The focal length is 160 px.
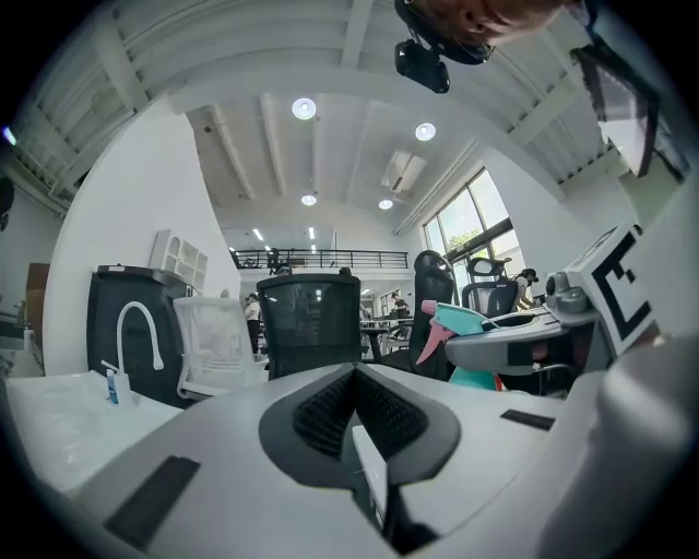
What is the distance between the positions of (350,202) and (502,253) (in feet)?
17.21

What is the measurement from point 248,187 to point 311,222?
272.6 cm

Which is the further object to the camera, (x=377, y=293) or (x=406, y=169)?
(x=377, y=293)

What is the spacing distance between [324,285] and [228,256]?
3.93m

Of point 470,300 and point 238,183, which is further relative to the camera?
point 238,183

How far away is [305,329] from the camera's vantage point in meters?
0.73

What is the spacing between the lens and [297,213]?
5.87m

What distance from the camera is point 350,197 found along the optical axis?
18.898ft

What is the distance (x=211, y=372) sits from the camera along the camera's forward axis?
63.7cm

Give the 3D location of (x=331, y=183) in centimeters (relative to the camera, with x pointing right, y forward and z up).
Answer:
(-70.2, 529.7, 345.6)

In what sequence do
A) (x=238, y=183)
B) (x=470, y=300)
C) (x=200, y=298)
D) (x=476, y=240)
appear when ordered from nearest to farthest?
(x=200, y=298) < (x=470, y=300) < (x=476, y=240) < (x=238, y=183)

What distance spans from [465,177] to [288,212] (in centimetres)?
588.0

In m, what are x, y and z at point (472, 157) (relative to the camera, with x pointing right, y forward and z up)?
(2.996, 2.981, 3.094)

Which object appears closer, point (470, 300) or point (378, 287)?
point (470, 300)

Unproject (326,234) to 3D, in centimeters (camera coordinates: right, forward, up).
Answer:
(-99.2, 627.0, 187.3)

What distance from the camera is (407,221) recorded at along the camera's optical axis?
560.2cm

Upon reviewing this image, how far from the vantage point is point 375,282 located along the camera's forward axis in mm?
5893

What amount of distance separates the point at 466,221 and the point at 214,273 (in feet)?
20.36

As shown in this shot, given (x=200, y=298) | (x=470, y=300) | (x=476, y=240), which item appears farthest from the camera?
(x=476, y=240)

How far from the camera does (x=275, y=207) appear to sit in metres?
5.71

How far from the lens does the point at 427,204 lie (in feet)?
15.72

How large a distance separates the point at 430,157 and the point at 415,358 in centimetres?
545.6

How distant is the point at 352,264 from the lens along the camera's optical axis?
5858 millimetres
